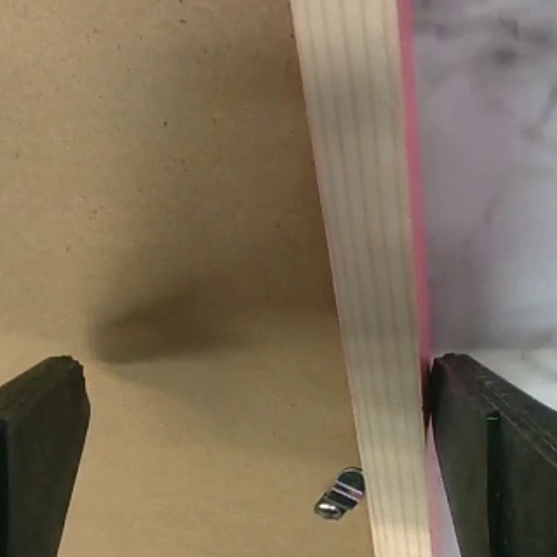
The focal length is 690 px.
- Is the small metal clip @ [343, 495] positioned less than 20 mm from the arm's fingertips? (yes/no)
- no
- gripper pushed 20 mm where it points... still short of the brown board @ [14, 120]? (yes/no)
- yes
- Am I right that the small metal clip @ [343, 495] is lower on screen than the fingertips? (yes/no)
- Yes.
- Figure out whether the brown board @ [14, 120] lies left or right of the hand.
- That's left.
